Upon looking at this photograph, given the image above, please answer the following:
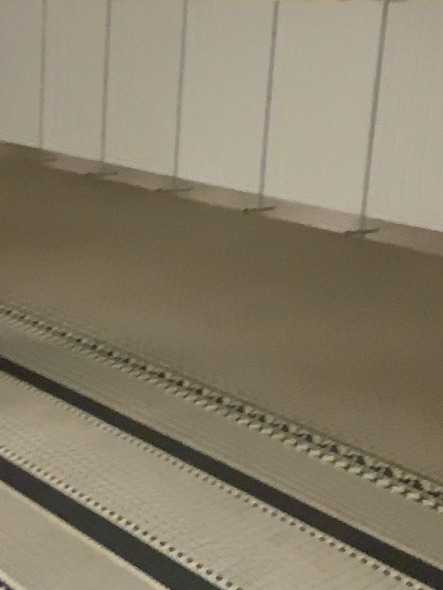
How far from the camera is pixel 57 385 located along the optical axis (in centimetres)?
420

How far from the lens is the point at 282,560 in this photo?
9.58 feet

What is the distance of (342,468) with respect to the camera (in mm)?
3617

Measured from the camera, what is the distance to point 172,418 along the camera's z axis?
3974 millimetres

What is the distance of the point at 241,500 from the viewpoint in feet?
10.8

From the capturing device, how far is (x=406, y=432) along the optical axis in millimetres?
4006

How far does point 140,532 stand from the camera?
3.00m
